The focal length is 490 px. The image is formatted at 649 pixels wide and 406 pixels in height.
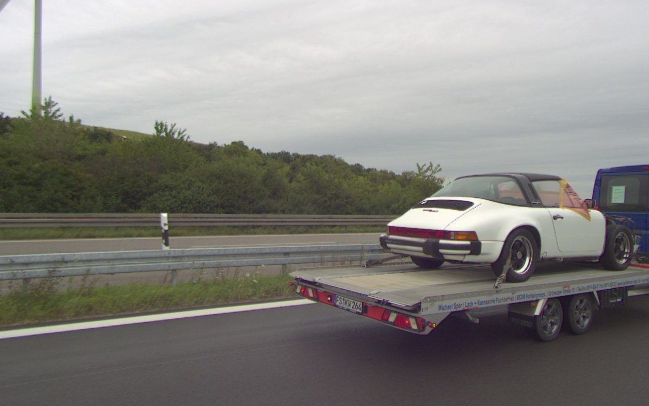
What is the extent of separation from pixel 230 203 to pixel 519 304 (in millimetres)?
22240

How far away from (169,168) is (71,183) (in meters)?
4.74

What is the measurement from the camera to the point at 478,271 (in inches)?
234

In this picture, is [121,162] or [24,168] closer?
[24,168]

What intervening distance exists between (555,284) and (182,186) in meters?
21.4

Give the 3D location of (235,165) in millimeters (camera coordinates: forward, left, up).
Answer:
(28225, 5153, 2108)

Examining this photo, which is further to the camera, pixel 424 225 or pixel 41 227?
pixel 41 227

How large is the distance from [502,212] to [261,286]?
110 inches

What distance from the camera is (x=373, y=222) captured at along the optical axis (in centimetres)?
462

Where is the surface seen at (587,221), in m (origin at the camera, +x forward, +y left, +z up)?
(8.33, -4.40, -0.31)

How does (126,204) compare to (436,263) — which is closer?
(436,263)

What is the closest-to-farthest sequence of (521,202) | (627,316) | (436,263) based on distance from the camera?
(436,263) < (521,202) < (627,316)

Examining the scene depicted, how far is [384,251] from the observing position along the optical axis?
465 centimetres

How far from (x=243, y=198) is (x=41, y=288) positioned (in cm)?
2057

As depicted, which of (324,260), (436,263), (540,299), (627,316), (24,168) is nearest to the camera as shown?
(324,260)

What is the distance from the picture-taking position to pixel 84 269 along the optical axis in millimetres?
6807

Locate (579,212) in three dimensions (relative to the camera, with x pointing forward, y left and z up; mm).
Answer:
(8459, -4340, -154)

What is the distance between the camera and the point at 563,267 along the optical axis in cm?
632

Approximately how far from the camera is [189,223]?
2245 cm

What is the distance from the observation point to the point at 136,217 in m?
20.3

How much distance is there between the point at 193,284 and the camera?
4.69 metres

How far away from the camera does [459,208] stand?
5.19 metres

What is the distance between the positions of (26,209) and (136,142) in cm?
1277
